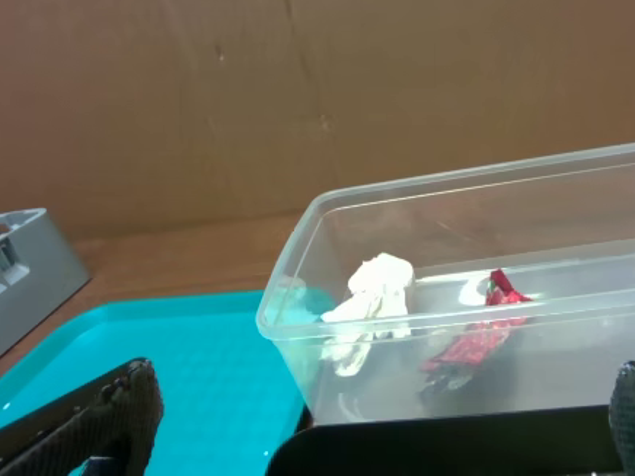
(1) What distance along the pointing axis separates the jaws from the teal tray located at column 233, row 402? Roughly is fine.
Solution: Approximately 19 centimetres.
(2) In the robot's wrist image, does the tool tip move up or down to aim at the teal tray?
Solution: Down.
(3) distance left right from fingers to the teal tray? Roughly is fine.
Solution: Left by 11 centimetres.
